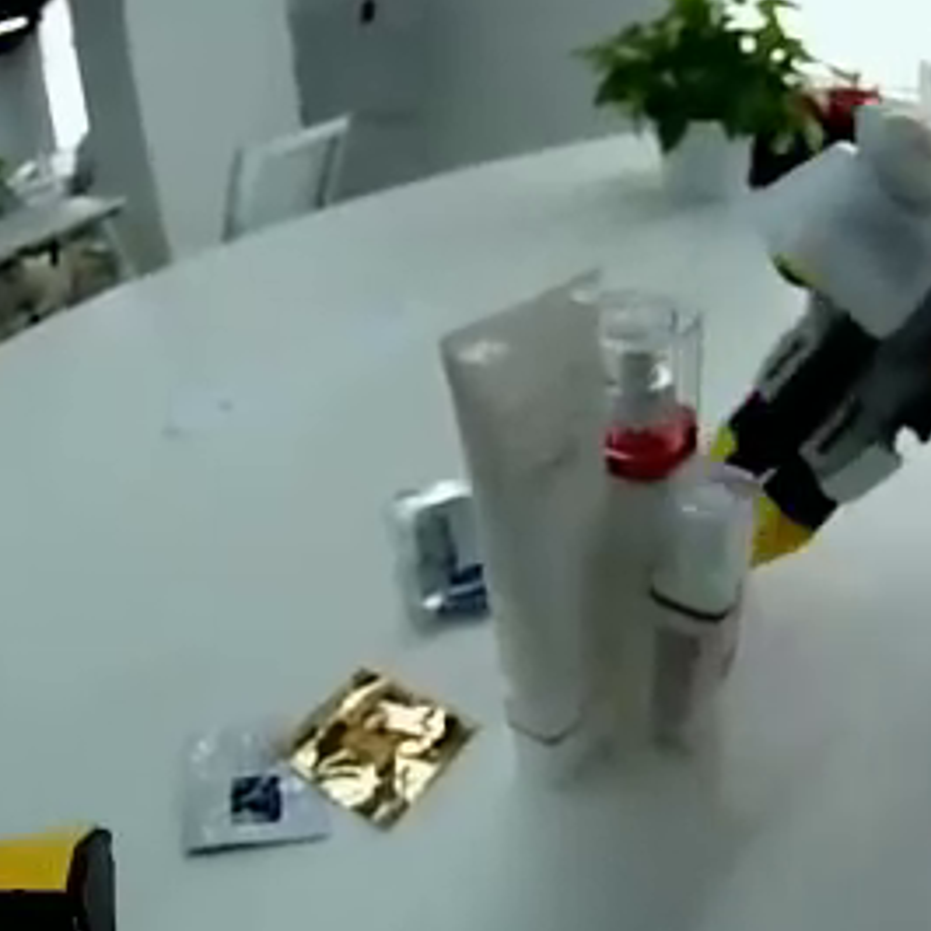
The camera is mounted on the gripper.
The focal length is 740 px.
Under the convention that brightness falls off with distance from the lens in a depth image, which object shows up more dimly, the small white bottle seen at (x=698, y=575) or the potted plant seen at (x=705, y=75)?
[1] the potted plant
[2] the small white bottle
[1] the potted plant
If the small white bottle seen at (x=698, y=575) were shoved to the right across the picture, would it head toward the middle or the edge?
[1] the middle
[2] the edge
[2] the edge
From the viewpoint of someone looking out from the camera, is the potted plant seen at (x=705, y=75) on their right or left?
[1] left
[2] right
[2] right
